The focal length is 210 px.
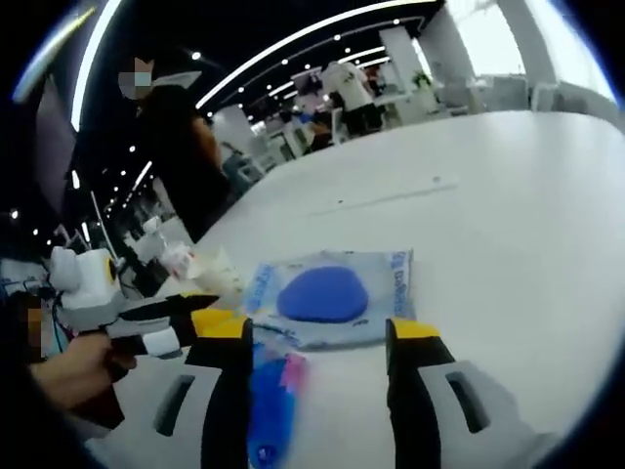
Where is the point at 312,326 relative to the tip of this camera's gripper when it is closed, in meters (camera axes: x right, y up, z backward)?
(-0.016, -0.047, -0.076)

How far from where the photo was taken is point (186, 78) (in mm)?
2053

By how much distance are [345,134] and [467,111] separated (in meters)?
1.513

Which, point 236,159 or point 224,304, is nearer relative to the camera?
point 224,304

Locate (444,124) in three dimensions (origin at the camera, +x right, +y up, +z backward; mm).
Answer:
(488, 405, -600)

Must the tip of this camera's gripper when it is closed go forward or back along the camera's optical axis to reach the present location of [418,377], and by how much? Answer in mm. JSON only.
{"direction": "back", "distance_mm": 76}

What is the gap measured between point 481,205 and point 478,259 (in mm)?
107

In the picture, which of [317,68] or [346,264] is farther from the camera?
[317,68]

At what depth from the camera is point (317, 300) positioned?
22.2 centimetres

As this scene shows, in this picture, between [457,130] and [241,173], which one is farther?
[241,173]

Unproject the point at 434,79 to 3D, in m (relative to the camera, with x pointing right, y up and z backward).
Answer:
(1.702, 2.191, -2.027)

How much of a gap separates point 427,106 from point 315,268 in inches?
118.74

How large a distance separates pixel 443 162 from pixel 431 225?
0.219 metres

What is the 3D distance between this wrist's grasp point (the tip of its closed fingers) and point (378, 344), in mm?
73

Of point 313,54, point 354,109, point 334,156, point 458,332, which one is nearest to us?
point 458,332

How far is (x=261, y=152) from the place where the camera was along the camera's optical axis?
302.2 cm

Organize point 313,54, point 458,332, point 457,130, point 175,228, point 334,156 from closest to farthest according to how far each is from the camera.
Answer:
point 458,332 → point 457,130 → point 334,156 → point 175,228 → point 313,54

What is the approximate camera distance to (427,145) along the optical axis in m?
0.489

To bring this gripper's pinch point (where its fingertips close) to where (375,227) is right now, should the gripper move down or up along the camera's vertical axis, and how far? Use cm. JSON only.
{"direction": "up", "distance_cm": 6.1}

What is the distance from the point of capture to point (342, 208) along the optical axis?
393mm

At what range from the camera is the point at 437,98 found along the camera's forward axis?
6.740ft

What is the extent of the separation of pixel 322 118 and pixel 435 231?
249.0 centimetres

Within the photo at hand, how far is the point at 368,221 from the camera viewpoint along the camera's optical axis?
0.323 metres

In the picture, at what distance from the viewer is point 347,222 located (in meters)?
0.345

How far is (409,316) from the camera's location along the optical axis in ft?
0.492

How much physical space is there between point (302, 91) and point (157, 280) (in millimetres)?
3153

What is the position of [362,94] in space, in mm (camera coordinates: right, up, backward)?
(548, 1617, -2021)
